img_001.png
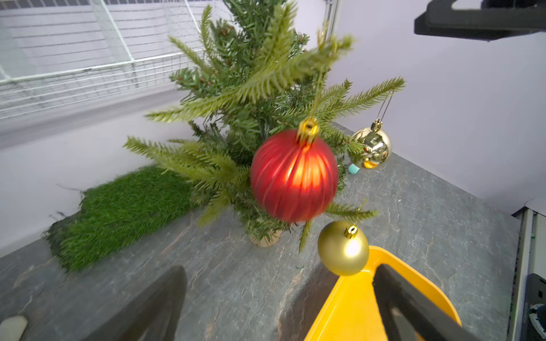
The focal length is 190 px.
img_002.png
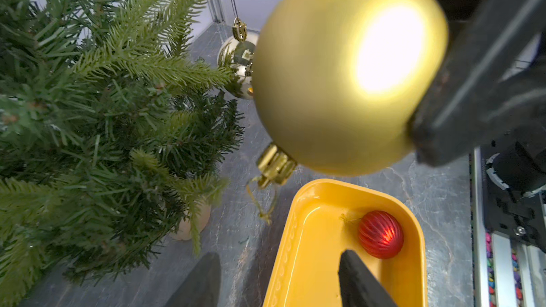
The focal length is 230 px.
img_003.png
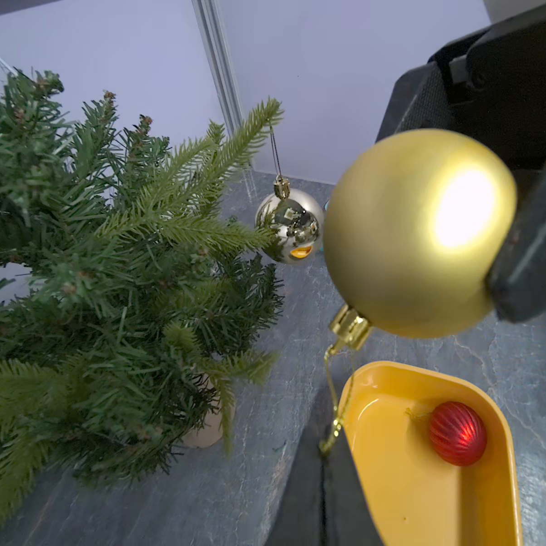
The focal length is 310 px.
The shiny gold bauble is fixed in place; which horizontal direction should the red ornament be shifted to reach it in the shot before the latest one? left
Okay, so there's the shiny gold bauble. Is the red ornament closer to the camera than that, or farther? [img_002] farther
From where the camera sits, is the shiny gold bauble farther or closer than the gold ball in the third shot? farther
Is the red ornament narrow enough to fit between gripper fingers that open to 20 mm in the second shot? no
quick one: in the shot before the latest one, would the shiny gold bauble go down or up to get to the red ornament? down
